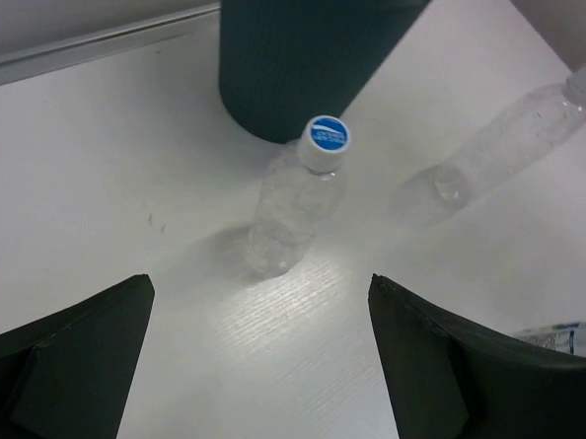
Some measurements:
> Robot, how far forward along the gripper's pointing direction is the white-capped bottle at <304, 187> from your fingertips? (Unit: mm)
120
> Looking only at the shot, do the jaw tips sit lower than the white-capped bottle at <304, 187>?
yes
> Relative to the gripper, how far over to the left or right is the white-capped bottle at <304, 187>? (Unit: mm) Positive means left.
-29
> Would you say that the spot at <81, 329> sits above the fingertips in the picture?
no
